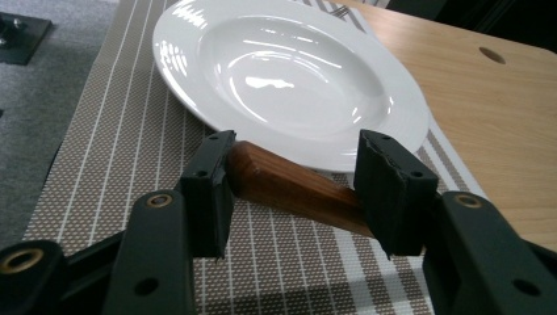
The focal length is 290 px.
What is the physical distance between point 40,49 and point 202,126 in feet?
4.695

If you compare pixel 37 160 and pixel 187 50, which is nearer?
pixel 187 50

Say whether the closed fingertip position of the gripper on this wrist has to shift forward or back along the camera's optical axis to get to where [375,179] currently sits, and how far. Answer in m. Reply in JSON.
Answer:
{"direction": "back", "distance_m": 0.019}

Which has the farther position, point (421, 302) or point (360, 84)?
point (360, 84)

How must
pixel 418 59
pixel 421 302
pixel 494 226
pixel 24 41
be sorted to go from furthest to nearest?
1. pixel 24 41
2. pixel 418 59
3. pixel 421 302
4. pixel 494 226

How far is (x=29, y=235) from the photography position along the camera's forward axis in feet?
0.407

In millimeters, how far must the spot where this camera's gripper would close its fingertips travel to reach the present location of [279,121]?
103

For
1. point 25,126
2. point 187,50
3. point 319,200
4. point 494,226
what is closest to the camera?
point 494,226

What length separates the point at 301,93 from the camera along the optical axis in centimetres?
23.9

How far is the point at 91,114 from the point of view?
0.573 ft

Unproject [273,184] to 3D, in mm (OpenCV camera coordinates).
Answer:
(-1, 8, 84)

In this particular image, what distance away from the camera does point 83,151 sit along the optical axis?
158mm

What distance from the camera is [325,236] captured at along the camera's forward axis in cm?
16.7

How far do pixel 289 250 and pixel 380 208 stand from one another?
0.260ft

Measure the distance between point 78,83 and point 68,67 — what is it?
109mm

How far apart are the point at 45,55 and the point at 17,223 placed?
76.8 centimetres

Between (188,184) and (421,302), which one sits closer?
(188,184)

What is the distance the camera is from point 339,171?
153mm

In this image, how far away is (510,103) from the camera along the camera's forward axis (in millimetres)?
373

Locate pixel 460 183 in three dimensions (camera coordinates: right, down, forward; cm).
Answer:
(15.1, 2.1, 23.5)

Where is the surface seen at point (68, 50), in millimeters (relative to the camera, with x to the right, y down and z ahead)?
(-904, -463, 1219)

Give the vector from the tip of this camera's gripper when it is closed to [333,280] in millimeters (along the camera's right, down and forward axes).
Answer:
(19, 63, 40)

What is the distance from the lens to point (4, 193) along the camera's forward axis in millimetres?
797

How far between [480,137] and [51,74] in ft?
4.608

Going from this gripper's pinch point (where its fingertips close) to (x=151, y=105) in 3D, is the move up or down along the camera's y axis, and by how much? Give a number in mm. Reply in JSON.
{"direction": "up", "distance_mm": 37}

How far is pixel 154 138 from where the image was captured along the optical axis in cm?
17.7

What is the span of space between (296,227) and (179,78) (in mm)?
111
